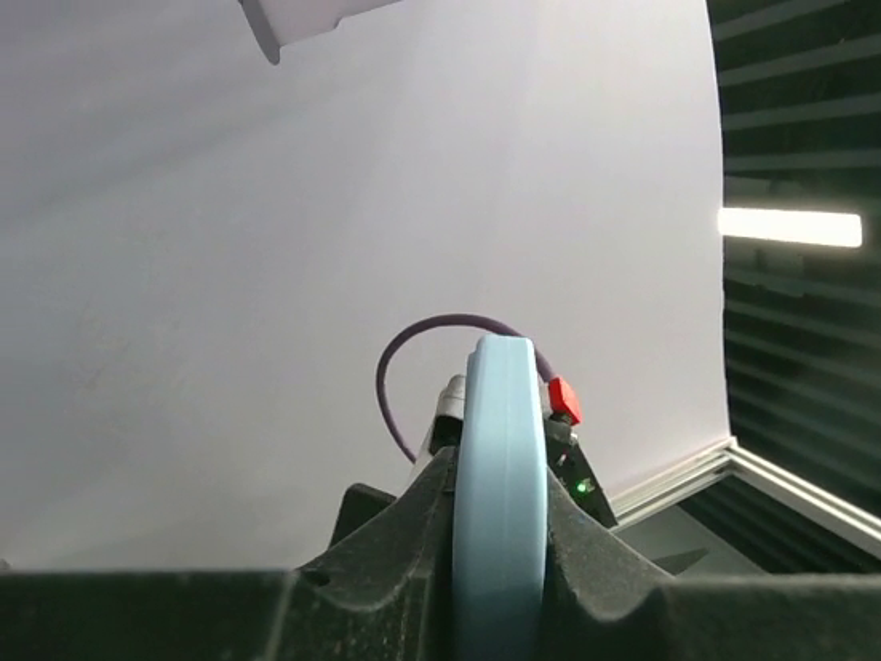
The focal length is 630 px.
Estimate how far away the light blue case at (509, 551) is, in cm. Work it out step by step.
Real size ≈ 1.3 cm
Endpoints: (453, 551), (544, 552)
Size in pixels = √((544 − 453)² + (552 − 551)²) = 91 px
Distance = focal length × real size ÷ size in pixels = 630 × 1.3 ÷ 91 = 9.0 cm
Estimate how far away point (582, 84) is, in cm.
69.2
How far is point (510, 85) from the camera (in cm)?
66.8
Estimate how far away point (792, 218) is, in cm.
207.8
